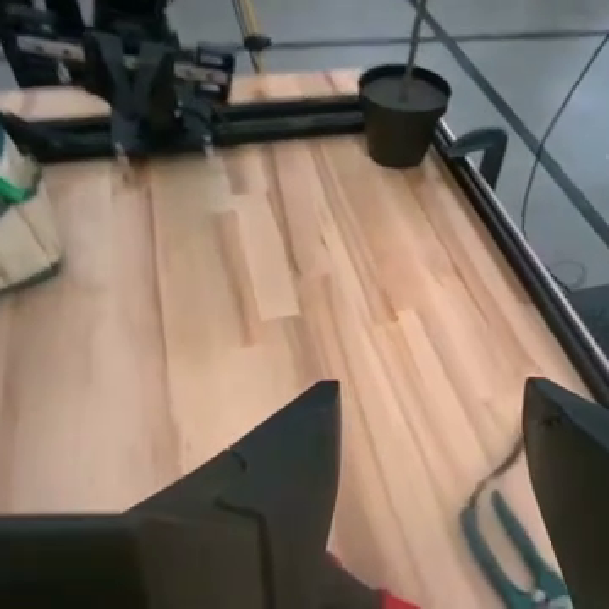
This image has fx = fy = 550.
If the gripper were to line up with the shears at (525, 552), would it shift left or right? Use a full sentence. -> To reach the shears at (525, 552), the hand has to go right.
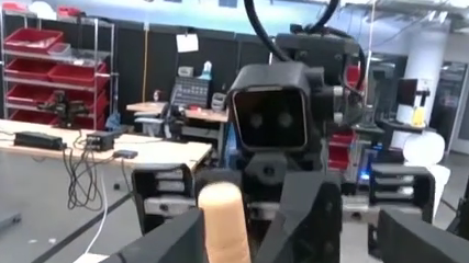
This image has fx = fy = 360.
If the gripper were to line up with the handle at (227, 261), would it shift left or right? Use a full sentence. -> To reach the handle at (227, 261), the hand has to go left.
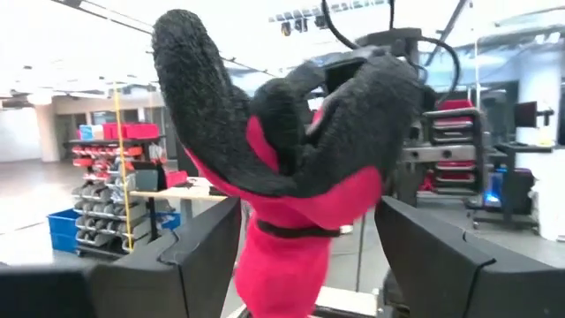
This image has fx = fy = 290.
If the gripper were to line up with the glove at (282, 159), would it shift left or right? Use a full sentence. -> To reach the glove at (282, 159), the hand has to go left.
